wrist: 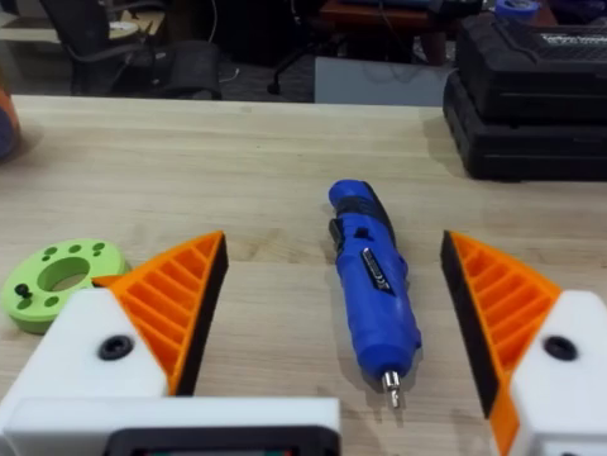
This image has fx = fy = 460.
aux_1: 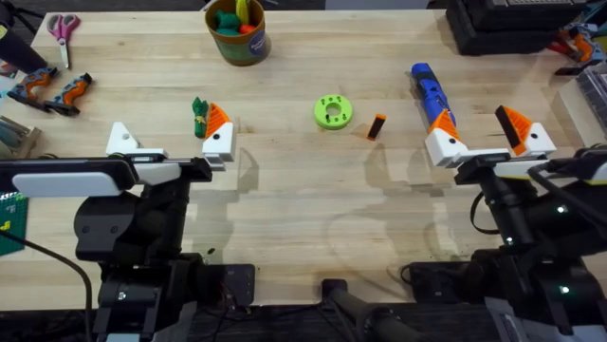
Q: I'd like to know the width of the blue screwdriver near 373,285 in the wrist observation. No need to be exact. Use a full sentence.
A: For the blue screwdriver near 373,285 in the wrist observation, the width is 5 cm.
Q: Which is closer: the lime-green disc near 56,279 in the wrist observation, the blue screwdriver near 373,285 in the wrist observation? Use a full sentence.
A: Of the lime-green disc near 56,279 in the wrist observation and the blue screwdriver near 373,285 in the wrist observation, the one in front from the camera's view is the blue screwdriver.
